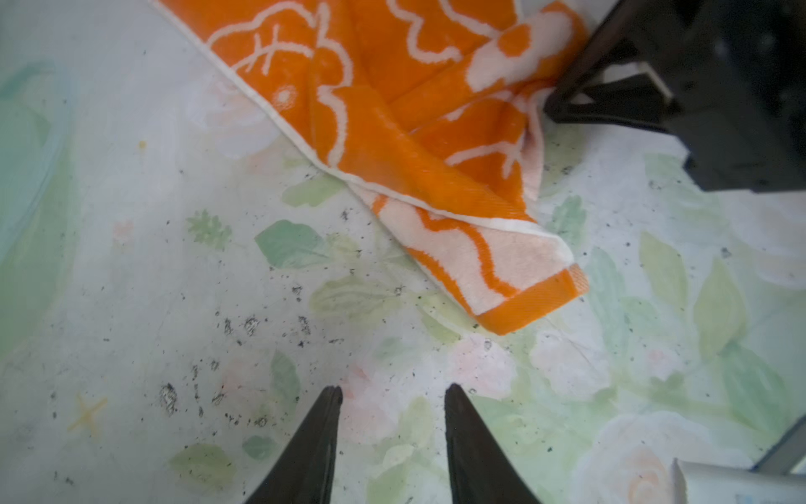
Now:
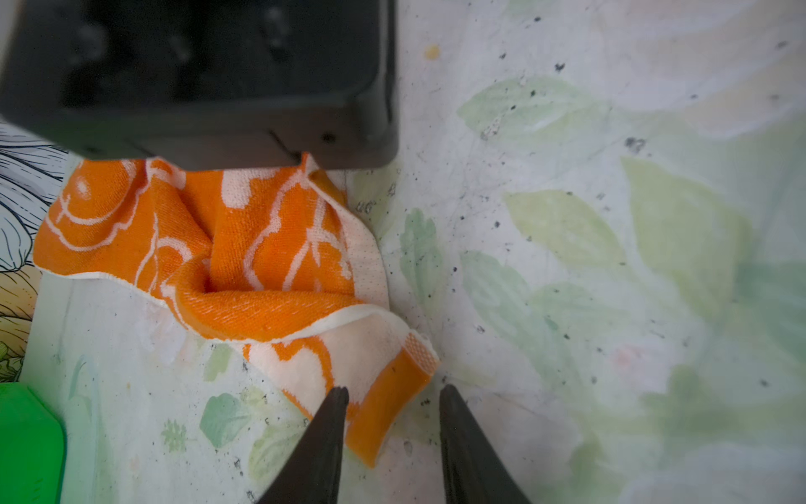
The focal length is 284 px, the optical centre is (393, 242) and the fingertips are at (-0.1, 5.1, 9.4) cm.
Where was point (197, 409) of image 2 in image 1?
[258, 222]
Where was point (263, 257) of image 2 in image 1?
[425, 132]
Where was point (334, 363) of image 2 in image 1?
[494, 254]
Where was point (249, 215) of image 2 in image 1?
[464, 98]
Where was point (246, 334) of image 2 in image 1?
[428, 193]
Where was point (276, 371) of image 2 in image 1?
[416, 234]
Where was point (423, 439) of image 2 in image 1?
[502, 345]
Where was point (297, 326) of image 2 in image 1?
[478, 213]
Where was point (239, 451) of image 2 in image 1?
[304, 281]
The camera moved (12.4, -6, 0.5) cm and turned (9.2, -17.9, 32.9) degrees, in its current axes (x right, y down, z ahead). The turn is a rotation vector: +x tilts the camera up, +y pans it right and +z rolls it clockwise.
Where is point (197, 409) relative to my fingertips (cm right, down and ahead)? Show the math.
Match in image 1: (258, 222)
Lens distortion: small
Without the rotation = (258, 222) rotated by (-9.2, 17.9, -32.9) degrees = (372, 313)
Disparity in x = 372 - 197 = 175 px
Pixels from centre = 372 - 393 = -21 px
Depth = (focal length * move right - pixels from centre * move ahead) / disparity = (284 * 12.4 - (-21) * 0.5) / 175 = (3521.6 - (-10.5)) / 175 = 3532.1 / 175 = 20.2 cm
Right of the camera ≈ -13.9 cm
Down from the camera ≈ 11.2 cm
From the fingertips = (right, down, depth) - fingertips = (-13.9, 11.2, 20.2) - (-0.1, 5.1, 9.4) = (-13.8, 6.1, 10.8) cm
Between the fingers? no
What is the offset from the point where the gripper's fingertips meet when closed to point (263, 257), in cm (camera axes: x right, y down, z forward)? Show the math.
Match in image 1: (425, 132)
Lens distortion: small
Without the rotation = (425, 132) rotated by (-9.2, 17.9, -32.9) degrees = (457, 151)
Disparity in x = 457 - 263 = 194 px
Pixels from centre = 457 - 393 = 64 px
Depth = (focal length * move right - pixels from centre * move ahead) / disparity = (284 * 12.4 - 64 * 0.5) / 194 = (3521.6 - 32) / 194 = 3489.6 / 194 = 18.0 cm
Right of the camera = (x - centre x) * depth / focal length = (263 - 393) * 18.0 / 284 = -8.2 cm
Down from the camera = (y - centre y) * depth / focal length = (257 - 242) * 18.0 / 284 = 1.0 cm
From the fingertips = (right, down, depth) - fingertips = (-8.2, 1.0, 18.0) - (-0.1, 5.1, 9.4) = (-8.1, -4.1, 8.6) cm
Between the fingers? no
